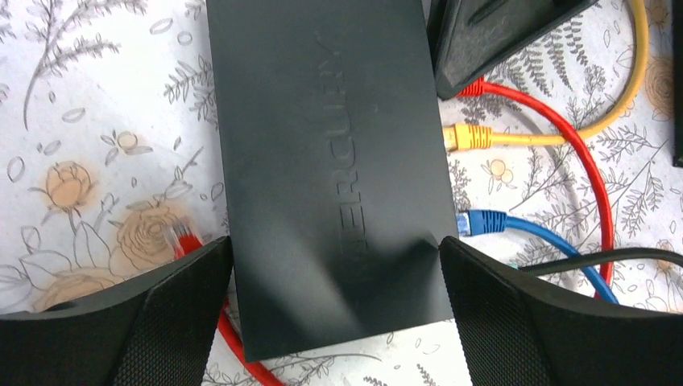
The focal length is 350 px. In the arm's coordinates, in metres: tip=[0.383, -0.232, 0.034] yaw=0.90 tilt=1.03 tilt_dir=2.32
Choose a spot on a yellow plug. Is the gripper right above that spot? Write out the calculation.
Yellow plug: at (465, 137)
Where the gripper would land: (338, 240)
Error right in the picture ≈ 0.067 m
Error up in the picture ≈ 0.053 m
Picture right, in the arm's axes = (cos(yaw), sin(yaw)) = (cos(0.90), sin(0.90)) = (0.622, 0.783)
Picture up, in the arm's axes = (-sin(yaw), cos(yaw)) = (-0.783, 0.622)
Move = error right × picture right + error up × picture up = 0.067 × (0.622, 0.783) + 0.053 × (-0.783, 0.622) = (0.000, 0.085) m
Target = tip + move = (0.383, -0.232) + (0.000, 0.085) = (0.383, -0.147) m
Length of the move = √(0.000² + 0.085²) = 0.085 m
Lined up (within 0.02 m)? 0.085 ≥ 0.02, so no
